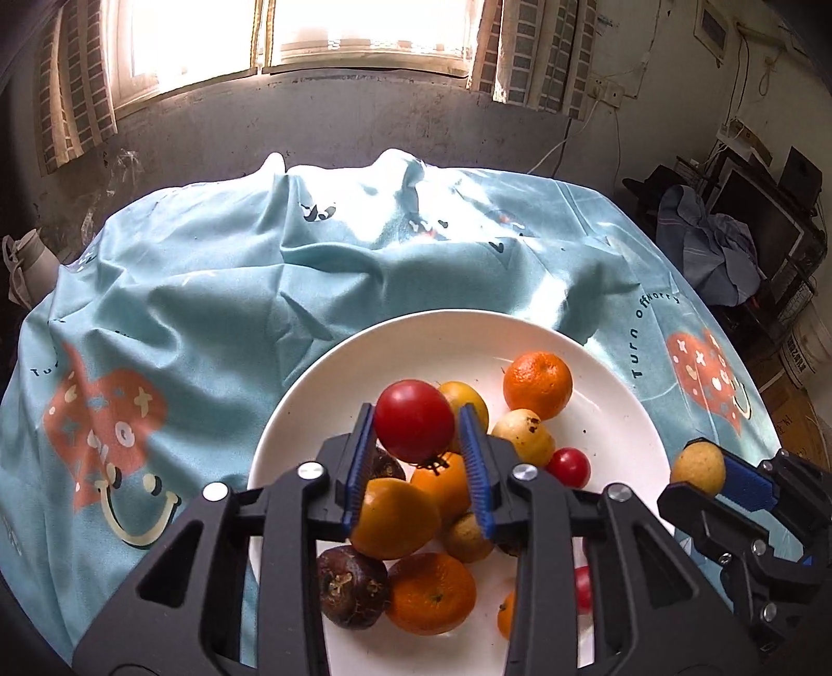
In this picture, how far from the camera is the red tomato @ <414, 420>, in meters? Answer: 0.102
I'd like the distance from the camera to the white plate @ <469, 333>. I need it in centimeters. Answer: 21.8
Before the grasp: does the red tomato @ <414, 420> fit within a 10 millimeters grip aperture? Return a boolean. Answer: false
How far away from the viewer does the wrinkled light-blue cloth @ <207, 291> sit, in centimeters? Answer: 19.3
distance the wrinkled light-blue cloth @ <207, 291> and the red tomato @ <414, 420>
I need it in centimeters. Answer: 18.3
